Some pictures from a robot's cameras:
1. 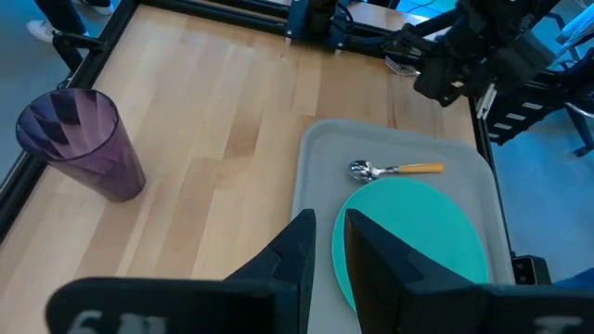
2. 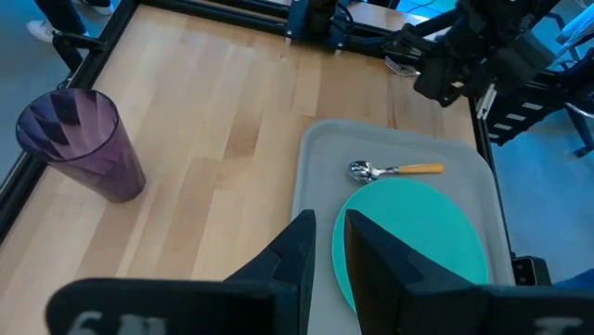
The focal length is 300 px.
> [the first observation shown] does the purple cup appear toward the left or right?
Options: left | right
left
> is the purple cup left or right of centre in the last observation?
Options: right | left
left
